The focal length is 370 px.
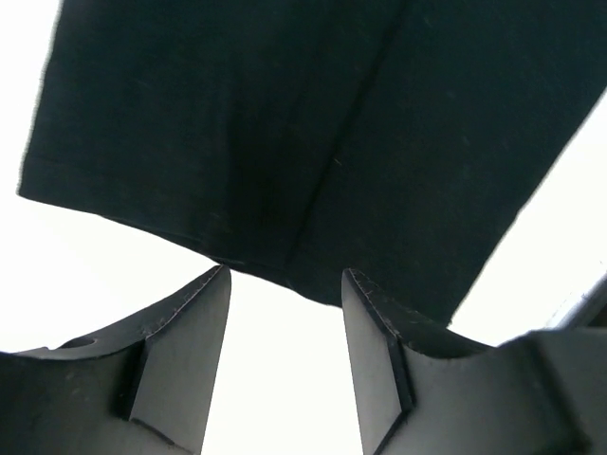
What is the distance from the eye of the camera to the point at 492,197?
0.201m

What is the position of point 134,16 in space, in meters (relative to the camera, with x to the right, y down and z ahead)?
(-0.075, -0.098, 0.166)

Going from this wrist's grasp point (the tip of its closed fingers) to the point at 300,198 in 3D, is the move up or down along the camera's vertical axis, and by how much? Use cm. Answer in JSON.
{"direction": "up", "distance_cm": 3.6}

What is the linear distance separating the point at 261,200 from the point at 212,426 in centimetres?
16.6

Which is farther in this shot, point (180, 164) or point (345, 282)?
point (180, 164)

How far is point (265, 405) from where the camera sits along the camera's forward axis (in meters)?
0.250

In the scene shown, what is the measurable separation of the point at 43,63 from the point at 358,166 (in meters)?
0.161

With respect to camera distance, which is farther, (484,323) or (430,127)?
(484,323)

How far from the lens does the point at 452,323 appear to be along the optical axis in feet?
0.766

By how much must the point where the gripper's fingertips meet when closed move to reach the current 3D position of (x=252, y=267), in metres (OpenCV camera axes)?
(-0.021, 0.003, 0.063)

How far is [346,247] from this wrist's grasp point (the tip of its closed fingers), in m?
0.066

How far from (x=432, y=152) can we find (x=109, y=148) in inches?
6.46

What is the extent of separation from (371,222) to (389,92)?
6.7 cm

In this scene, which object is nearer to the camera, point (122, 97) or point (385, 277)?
point (122, 97)

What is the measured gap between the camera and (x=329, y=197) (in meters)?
0.198

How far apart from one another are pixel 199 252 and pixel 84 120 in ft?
0.286

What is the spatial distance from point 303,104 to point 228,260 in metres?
0.093

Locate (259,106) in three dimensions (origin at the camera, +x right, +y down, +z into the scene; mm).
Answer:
(-20, -62, 181)

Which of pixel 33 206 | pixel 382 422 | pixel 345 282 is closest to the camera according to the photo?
pixel 382 422

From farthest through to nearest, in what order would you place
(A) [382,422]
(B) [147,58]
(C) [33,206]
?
(C) [33,206] → (B) [147,58] → (A) [382,422]

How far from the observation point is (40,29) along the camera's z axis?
6.69 inches

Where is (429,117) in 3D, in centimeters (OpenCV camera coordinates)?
(6.5, -5.9, 18.6)

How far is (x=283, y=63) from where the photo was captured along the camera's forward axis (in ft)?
0.575

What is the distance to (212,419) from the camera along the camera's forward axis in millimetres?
252

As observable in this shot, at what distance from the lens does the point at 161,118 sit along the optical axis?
181mm

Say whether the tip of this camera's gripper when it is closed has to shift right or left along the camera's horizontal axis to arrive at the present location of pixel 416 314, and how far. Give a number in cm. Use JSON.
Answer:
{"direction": "right", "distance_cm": 3.6}

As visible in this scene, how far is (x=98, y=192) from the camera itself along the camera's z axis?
19.2cm
